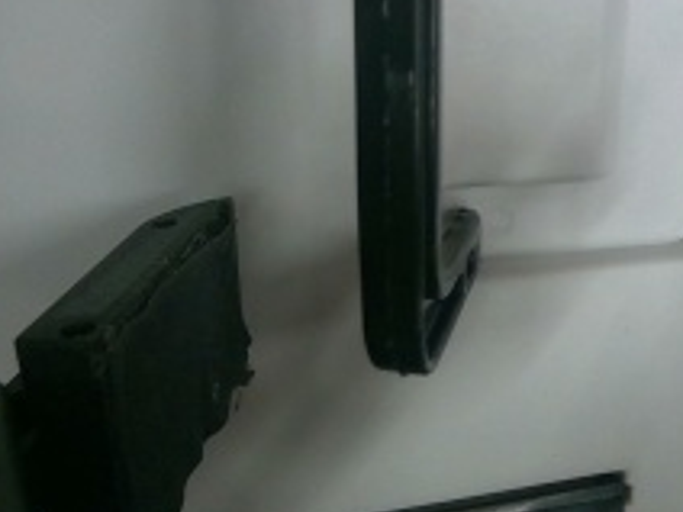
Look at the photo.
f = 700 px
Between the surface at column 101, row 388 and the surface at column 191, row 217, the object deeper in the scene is the surface at column 191, row 217.
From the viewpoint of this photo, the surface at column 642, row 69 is 0.11 m away.
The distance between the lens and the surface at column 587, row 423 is 0.13 m.
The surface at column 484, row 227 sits 0.12 m from the camera.
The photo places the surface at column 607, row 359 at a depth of 0.13 m.
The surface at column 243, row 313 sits 0.09 m from the camera.
